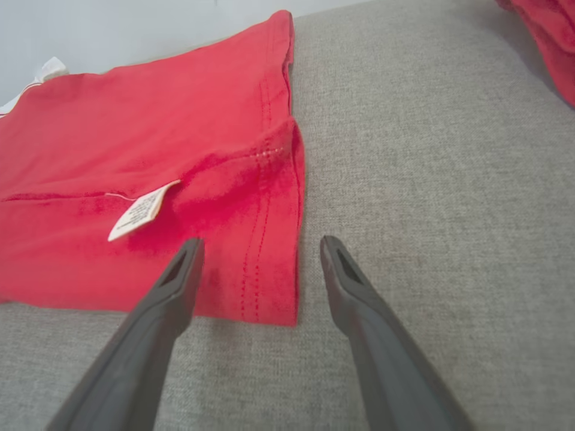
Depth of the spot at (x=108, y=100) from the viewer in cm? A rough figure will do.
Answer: 26 cm.
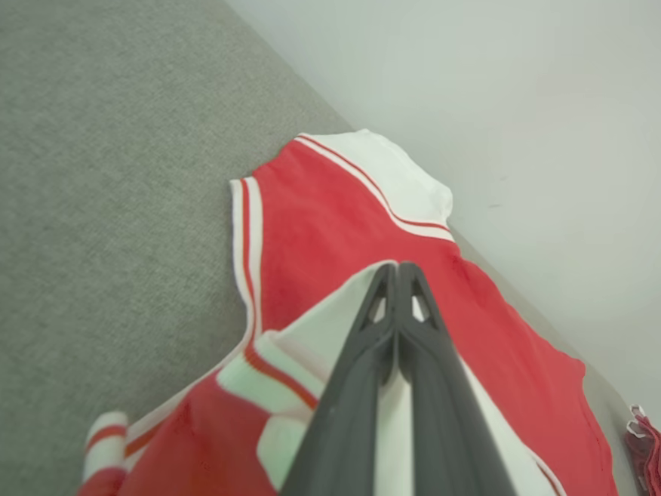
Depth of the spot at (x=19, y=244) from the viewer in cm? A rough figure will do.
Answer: 13 cm.
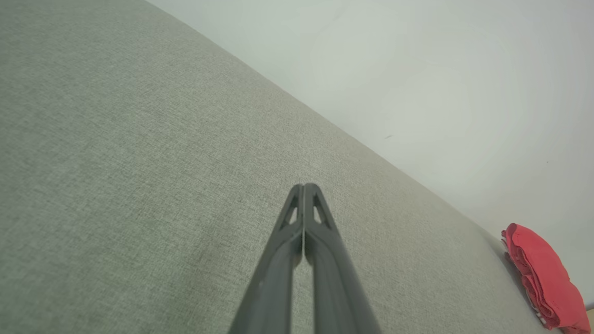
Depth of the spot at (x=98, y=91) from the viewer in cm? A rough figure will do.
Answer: 20 cm.
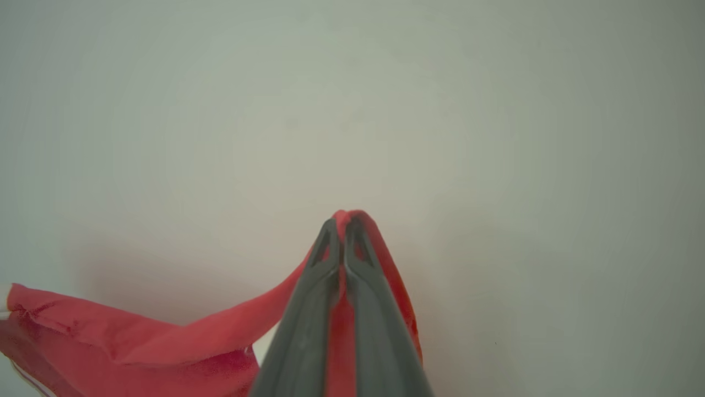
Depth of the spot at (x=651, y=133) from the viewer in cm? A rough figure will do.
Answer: 17 cm.
